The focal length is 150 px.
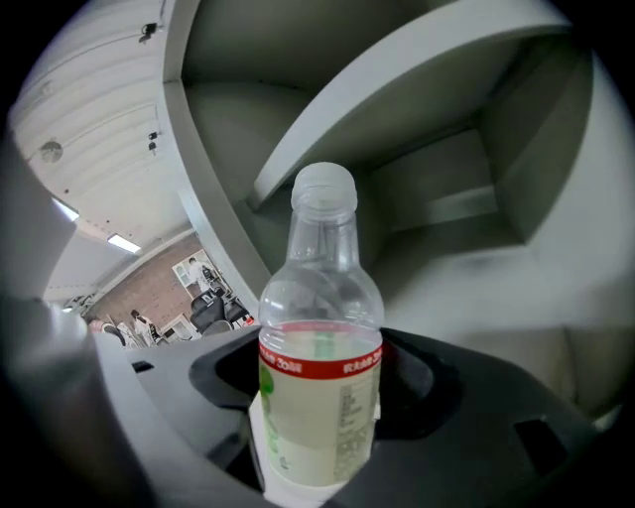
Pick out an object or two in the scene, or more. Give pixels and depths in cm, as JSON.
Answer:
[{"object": "bottle", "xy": [319, 378], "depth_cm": 4.6}]

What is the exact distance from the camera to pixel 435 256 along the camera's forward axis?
0.749 ft

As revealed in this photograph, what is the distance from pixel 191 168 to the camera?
10.6cm

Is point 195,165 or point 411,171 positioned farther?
point 411,171

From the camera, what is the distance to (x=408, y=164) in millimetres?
301

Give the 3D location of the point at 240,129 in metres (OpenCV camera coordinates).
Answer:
(-0.109, -0.171, 0.153)

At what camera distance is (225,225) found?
126 millimetres

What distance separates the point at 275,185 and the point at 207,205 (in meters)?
0.068

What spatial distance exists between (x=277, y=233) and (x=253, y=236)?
0.096ft

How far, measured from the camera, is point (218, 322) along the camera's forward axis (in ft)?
4.201

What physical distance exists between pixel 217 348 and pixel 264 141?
24.2cm

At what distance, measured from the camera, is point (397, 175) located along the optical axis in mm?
331

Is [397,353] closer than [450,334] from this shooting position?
Yes

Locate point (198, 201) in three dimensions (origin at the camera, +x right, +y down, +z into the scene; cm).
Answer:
(-11.5, -5.0, 11.3)

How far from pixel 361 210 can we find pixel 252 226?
248 millimetres

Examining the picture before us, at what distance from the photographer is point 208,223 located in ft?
0.395

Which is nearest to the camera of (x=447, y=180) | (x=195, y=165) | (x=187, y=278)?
(x=195, y=165)

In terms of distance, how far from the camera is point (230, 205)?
0.128 m
